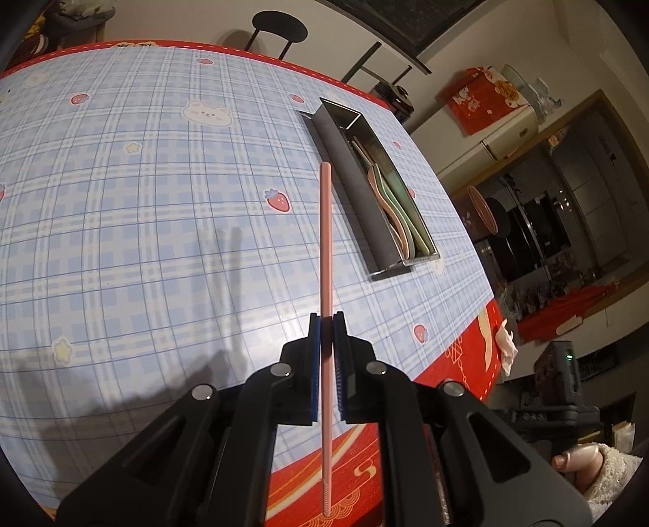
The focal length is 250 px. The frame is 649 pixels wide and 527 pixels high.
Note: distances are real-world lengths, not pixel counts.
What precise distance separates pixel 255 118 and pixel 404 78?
164.9 cm

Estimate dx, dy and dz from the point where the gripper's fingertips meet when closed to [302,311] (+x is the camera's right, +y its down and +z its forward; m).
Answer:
(-0.019, 0.010, 0.083)

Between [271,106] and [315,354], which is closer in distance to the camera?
[315,354]

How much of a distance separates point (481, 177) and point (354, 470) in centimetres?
229.3

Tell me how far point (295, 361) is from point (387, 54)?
1.71 meters

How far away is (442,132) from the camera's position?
1.58 m

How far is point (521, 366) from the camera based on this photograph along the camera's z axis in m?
1.64

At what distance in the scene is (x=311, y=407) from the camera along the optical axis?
6.8cm

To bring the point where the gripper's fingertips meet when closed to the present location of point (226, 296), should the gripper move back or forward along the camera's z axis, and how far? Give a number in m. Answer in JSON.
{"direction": "forward", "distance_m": 0.050}

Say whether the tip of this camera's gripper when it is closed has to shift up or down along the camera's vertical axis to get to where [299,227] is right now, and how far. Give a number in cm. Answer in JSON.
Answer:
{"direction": "up", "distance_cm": 6.8}

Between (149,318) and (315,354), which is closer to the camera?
(315,354)

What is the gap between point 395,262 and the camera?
0.882ft

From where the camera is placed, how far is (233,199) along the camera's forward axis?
21.9 centimetres

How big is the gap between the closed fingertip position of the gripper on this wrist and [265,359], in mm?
76

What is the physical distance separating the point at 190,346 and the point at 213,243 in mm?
85

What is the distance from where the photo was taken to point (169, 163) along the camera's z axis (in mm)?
192

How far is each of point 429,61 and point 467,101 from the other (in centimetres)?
40.7

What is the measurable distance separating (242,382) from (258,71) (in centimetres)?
47.6

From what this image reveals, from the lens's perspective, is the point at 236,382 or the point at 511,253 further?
the point at 511,253

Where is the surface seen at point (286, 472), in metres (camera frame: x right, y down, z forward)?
(-0.029, 0.164, 0.140)

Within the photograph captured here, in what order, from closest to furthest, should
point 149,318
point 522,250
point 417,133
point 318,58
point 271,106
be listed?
point 149,318 < point 271,106 < point 318,58 < point 417,133 < point 522,250

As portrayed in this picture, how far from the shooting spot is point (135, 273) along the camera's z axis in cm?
14.3

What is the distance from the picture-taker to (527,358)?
62.96 inches

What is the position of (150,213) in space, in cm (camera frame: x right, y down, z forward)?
(-14.2, -3.8, 16.6)

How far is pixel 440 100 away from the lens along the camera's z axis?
1583 mm

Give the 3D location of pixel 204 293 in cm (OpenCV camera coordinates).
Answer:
(-9.0, 2.5, 17.1)

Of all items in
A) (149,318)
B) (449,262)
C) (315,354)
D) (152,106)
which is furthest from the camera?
(449,262)
